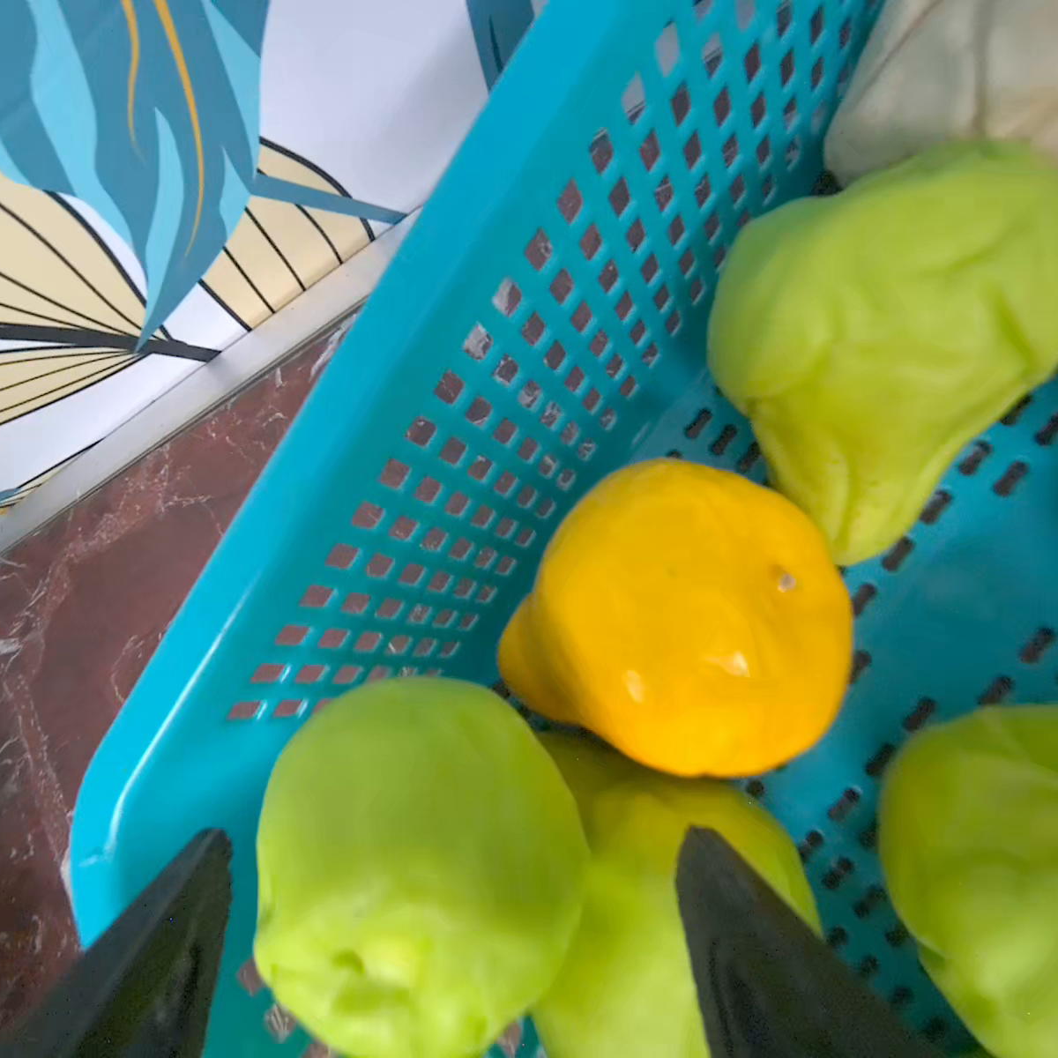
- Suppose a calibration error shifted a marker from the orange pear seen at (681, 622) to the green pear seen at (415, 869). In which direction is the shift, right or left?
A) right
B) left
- B)
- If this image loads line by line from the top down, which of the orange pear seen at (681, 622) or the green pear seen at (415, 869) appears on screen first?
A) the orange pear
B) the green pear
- A)
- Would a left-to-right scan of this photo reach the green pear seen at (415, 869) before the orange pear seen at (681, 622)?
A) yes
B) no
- A)
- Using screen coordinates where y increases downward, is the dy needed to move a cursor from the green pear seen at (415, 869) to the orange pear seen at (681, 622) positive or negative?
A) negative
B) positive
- A)
